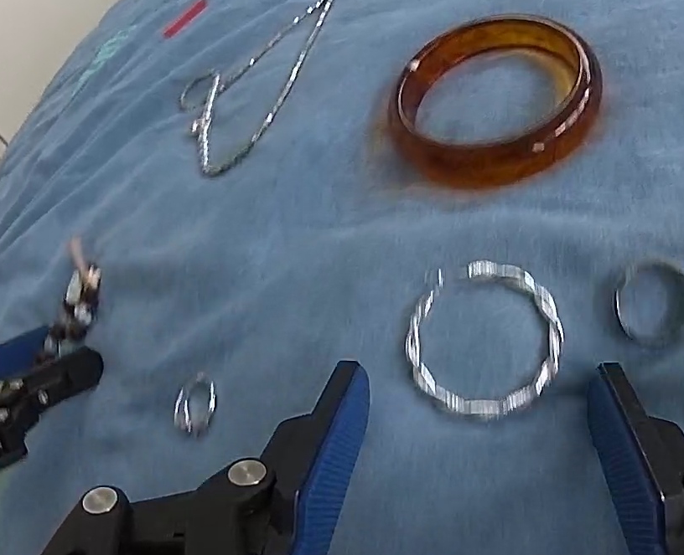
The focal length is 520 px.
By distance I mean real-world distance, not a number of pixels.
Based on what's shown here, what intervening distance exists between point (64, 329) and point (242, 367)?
14.0cm

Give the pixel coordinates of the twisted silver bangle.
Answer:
(484,340)

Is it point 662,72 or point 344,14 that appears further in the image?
point 344,14

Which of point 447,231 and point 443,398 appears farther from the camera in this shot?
point 447,231

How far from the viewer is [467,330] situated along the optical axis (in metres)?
0.128

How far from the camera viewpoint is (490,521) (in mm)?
103

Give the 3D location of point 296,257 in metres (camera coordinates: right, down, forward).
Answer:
(-0.015, -0.007, 0.173)

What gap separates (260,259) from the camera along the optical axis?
0.599 feet

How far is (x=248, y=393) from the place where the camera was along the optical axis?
15.8cm

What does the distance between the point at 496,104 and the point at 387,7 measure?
4.15 inches

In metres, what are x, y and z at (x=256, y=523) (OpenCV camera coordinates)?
(-0.015, 0.037, 0.073)

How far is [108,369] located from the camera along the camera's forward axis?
20.9 centimetres

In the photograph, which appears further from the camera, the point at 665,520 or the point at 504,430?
the point at 504,430

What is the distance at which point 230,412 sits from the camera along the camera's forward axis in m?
0.160

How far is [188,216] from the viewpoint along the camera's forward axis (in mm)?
221

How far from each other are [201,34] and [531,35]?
254mm

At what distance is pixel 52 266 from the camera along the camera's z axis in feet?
0.922

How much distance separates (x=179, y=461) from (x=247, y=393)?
0.039m
